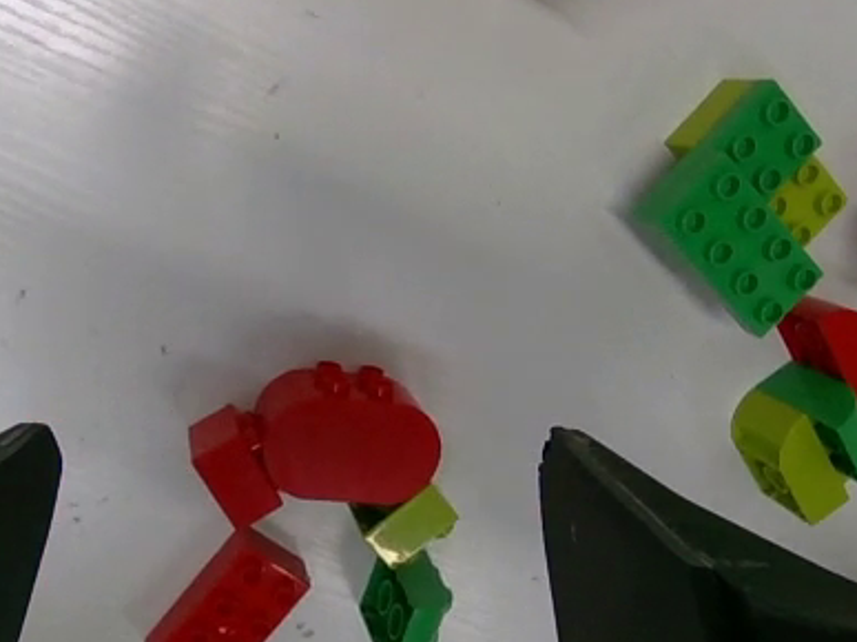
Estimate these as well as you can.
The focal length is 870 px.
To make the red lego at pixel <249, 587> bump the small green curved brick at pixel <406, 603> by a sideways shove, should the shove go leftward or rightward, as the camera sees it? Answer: rightward
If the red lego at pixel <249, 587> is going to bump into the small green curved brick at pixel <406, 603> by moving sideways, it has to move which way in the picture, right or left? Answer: right
